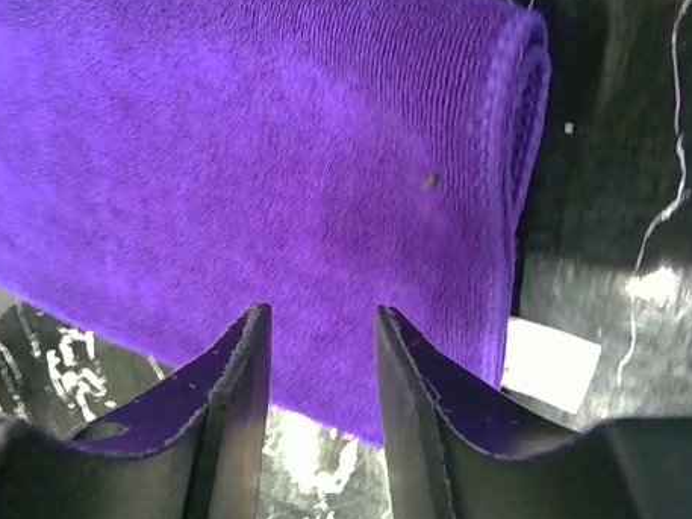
The estimated depth of the small white tag seen at (x=550, y=363) from the camera is 170 millimetres.
Measured from the camera, the purple towel seen at (x=217, y=144) is 171 millimetres away.
Comparing the counter seen at (x=685, y=53) with the point at (x=274, y=20), the nearer to the camera is the counter seen at (x=685, y=53).
Of the point at (x=108, y=61) and the point at (x=461, y=85), the one with the larger depth is the point at (x=108, y=61).
The counter seen at (x=685, y=53) lies at a distance from the purple towel seen at (x=217, y=144) of about 118 millimetres.
